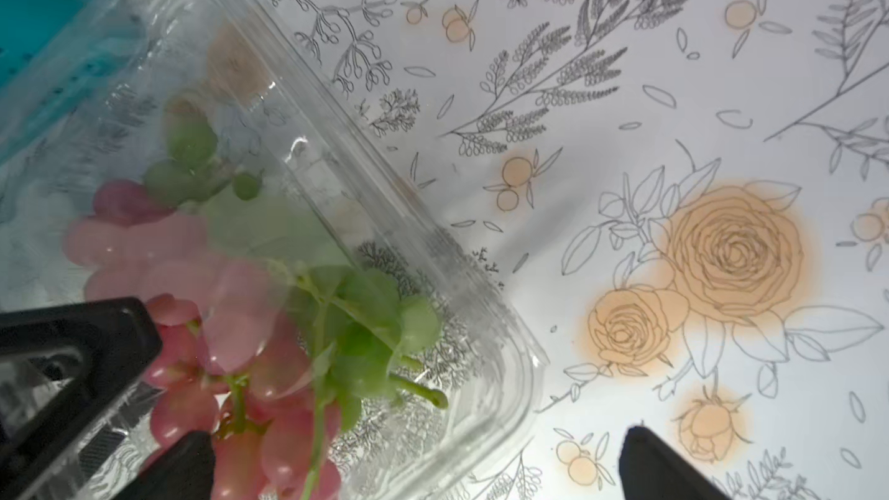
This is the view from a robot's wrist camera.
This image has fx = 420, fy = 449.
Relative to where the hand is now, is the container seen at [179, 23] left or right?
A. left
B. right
A. left
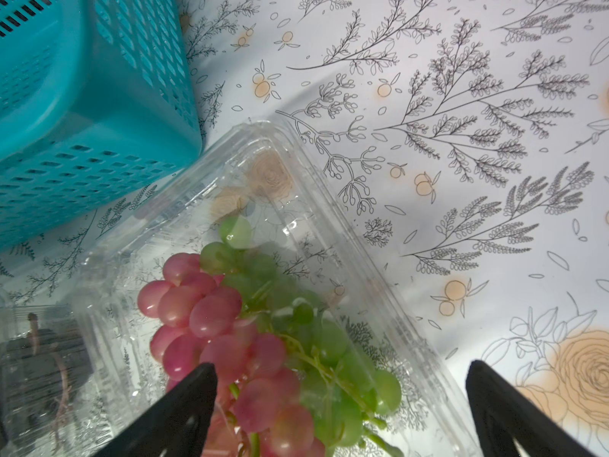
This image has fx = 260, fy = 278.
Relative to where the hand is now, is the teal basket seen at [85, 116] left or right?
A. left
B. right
A. left
